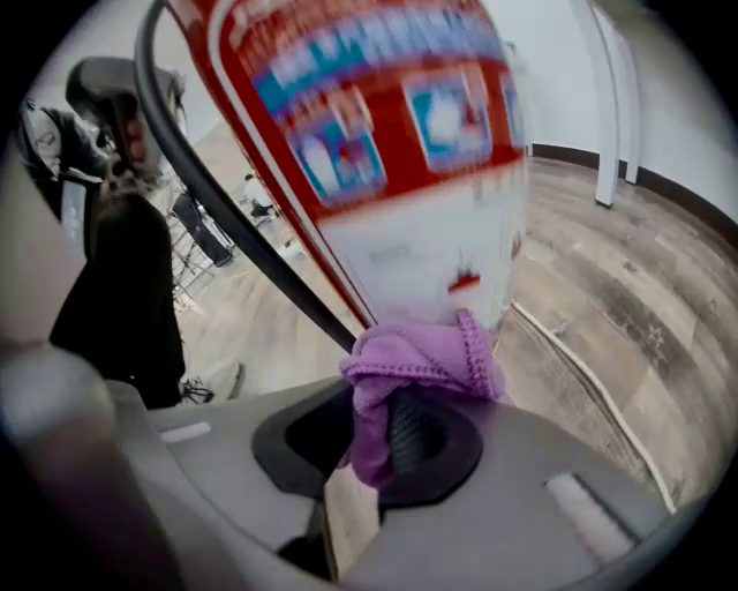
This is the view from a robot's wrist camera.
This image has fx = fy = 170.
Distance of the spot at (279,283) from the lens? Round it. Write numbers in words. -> Nine centimetres.
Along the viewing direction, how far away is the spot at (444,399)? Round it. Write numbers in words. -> Seven centimetres.
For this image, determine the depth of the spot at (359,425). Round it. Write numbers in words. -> Nine centimetres.
